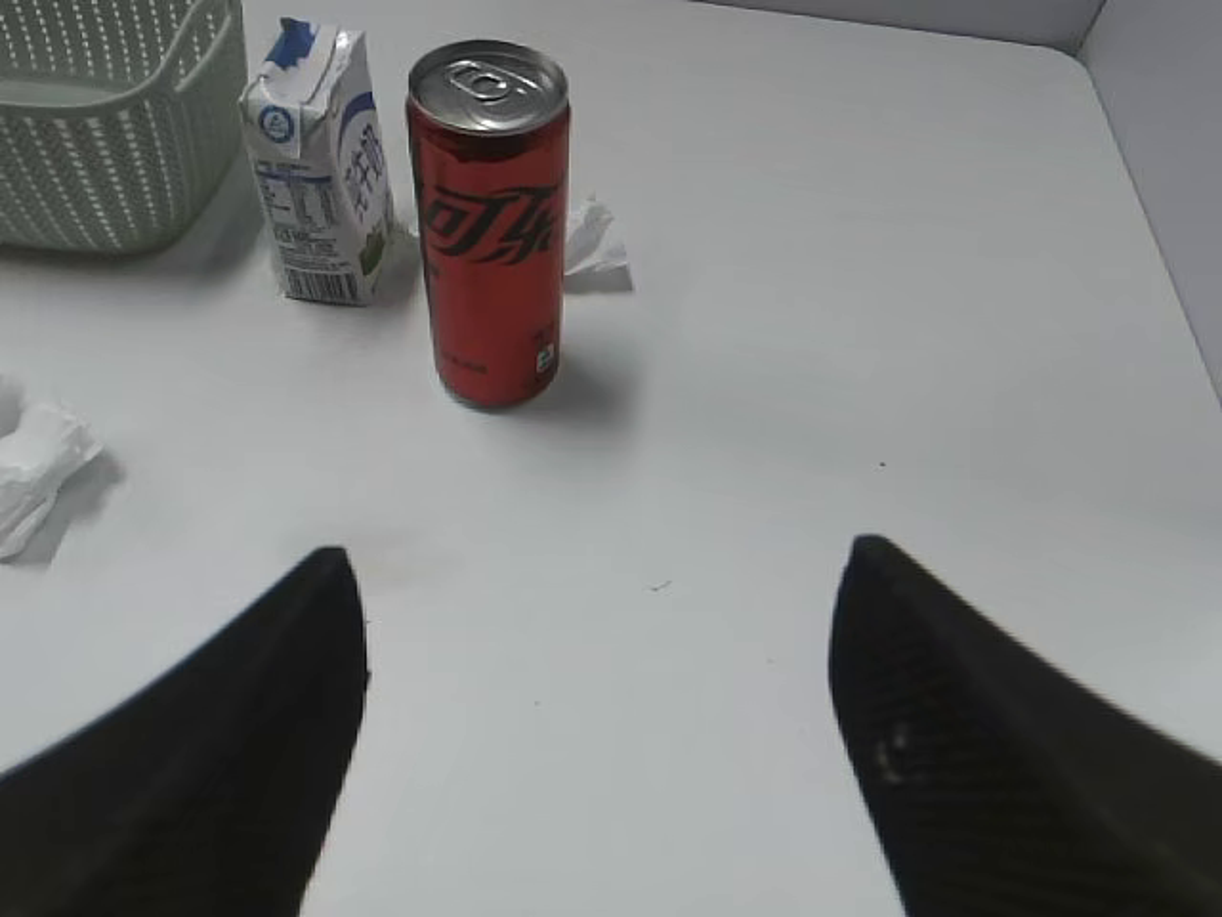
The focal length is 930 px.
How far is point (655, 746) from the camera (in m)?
0.323
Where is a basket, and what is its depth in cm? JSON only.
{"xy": [105, 119], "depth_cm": 36.8}
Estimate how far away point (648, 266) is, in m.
0.474
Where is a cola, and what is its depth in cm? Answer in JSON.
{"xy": [493, 224], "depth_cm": 32.8}
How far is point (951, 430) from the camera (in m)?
0.422
